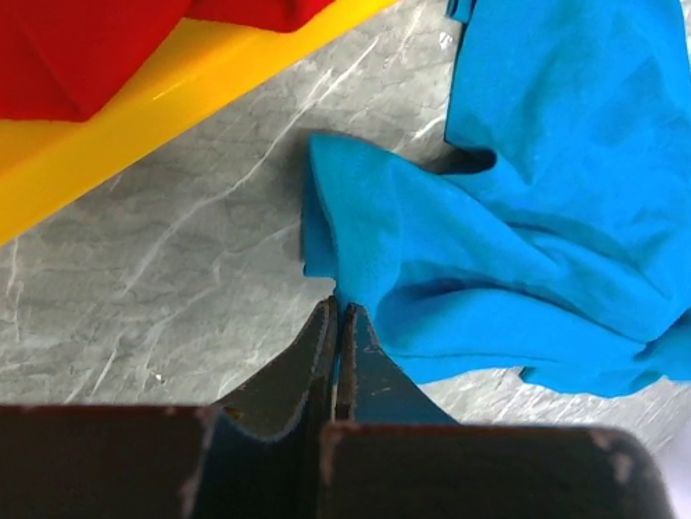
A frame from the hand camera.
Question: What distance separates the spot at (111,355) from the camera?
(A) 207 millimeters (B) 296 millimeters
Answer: (A)

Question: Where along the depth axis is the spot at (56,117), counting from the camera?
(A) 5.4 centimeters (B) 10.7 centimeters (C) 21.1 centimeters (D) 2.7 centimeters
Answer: (B)

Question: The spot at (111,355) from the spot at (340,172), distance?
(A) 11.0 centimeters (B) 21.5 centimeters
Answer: (A)

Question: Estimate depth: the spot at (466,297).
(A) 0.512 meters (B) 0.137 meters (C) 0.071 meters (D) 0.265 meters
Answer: (D)

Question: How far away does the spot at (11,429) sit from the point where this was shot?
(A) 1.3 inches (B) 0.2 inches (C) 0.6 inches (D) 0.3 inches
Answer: (A)

